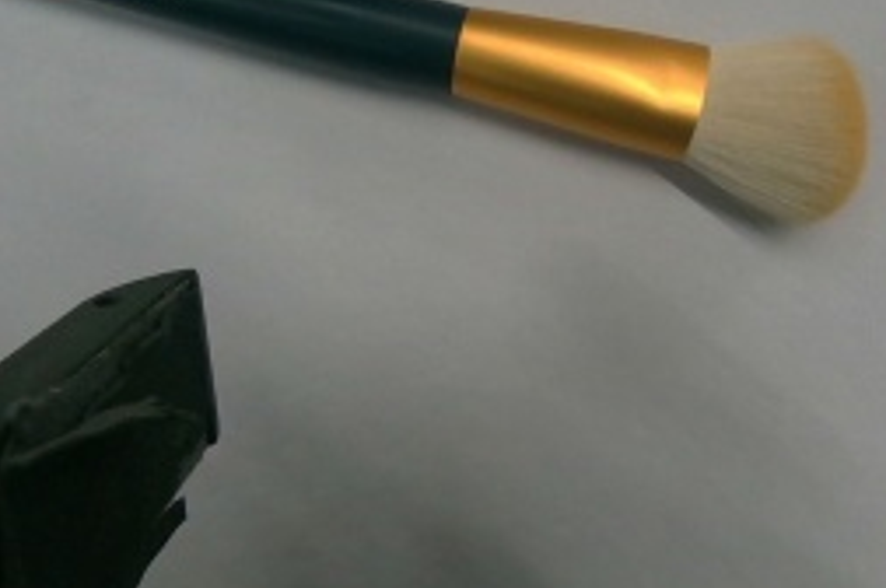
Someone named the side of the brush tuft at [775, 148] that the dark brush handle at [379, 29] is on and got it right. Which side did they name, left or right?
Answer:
left
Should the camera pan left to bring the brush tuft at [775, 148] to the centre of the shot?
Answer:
no
